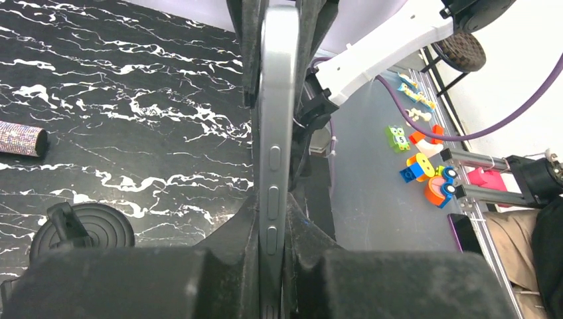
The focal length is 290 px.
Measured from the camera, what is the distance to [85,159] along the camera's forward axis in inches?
16.45

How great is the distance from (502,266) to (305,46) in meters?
0.815

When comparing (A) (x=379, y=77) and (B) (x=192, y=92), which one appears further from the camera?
(A) (x=379, y=77)

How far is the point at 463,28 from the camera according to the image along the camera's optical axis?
1.242ft

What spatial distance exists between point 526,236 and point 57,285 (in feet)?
3.246

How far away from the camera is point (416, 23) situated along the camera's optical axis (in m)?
0.385

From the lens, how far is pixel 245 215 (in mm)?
104

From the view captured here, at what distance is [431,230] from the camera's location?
0.639 m

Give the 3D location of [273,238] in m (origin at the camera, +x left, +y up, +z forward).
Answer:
(0.001, -0.023, 0.087)

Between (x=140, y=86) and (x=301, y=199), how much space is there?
1.162 ft

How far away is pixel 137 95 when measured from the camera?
49.8 centimetres

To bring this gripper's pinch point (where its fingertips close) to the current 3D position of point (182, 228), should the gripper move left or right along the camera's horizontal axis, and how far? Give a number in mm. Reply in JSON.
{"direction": "left", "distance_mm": 138}

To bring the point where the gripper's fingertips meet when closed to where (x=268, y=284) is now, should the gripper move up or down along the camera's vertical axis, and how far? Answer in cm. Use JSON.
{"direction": "down", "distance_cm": 2.2}

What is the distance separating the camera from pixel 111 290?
0.030m

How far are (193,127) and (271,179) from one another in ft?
1.520

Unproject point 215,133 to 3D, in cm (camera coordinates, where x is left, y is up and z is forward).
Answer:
(11.0, 5.2, 52.6)

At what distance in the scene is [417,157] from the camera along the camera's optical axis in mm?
684

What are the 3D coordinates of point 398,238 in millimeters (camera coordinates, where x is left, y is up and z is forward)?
(-252, -156, 589)

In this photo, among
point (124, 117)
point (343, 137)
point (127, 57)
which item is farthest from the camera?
point (343, 137)

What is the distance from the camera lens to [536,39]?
174.4cm

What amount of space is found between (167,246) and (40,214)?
0.164 metres

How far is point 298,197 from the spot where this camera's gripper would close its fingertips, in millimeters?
392

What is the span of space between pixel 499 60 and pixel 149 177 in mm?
2370

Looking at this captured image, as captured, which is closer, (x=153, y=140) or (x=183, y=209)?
(x=183, y=209)

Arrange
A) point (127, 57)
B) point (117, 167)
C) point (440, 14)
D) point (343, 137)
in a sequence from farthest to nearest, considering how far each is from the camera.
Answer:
point (343, 137)
point (127, 57)
point (117, 167)
point (440, 14)

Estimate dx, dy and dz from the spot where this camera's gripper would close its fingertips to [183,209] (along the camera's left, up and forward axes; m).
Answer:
(0.140, -0.054, 0.294)

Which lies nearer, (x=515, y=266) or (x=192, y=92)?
(x=192, y=92)
